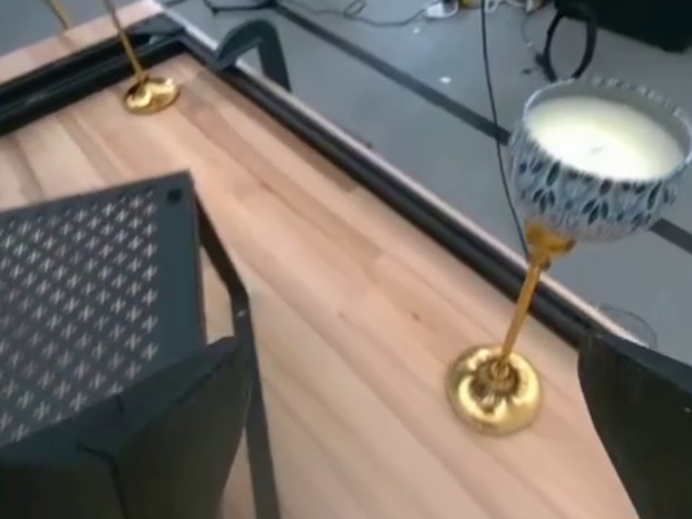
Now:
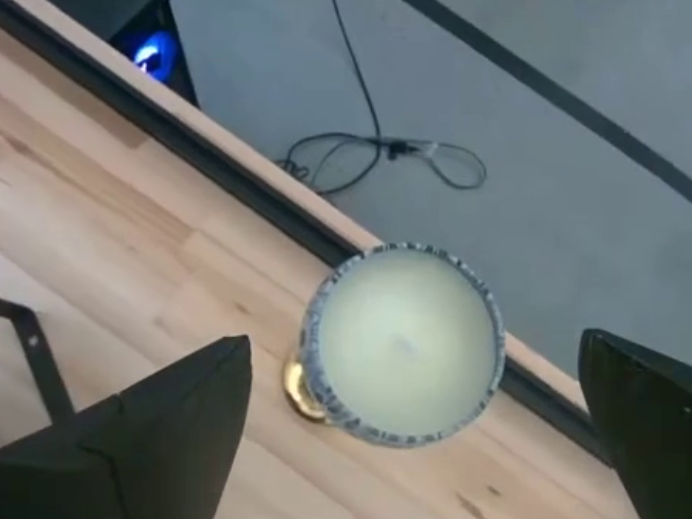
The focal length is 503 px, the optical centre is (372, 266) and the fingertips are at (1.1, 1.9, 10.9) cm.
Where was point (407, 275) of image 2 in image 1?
[596, 114]
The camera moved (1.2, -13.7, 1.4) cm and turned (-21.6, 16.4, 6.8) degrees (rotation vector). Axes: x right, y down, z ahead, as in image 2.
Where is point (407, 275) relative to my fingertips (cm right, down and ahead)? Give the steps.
Match in image 1: (596, 114)
Lens distortion: small
Corrected for the turn = (596, 114) rotated by (21.6, -16.4, -6.8) degrees = (434, -130)
Shift in y = -130 - 275 = -405 px
Pixels from centre = -130 - 266 = -396 px
Depth = (focal length * move down - pixels from centre * move ahead) / shift = (503 * (-13.7) - (-396) * 1.4) / (-405) = (-6891.1 - (-554.4)) / (-405) = -6336.7 / (-405) = 15.6 cm
Right of the camera = (x - centre x) * depth / focal length = (407 - 372) * 15.6 / 503 = 1.1 cm
Down from the camera = (y - centre y) * depth / focal length = (275 - 266) * 15.6 / 503 = 0.3 cm
Offset = (right, down, depth) - fingertips = (1.1, 0.3, 15.6) - (1.1, 1.9, 10.9) = (0.0, -1.6, 4.7) cm
Between the fingers? no
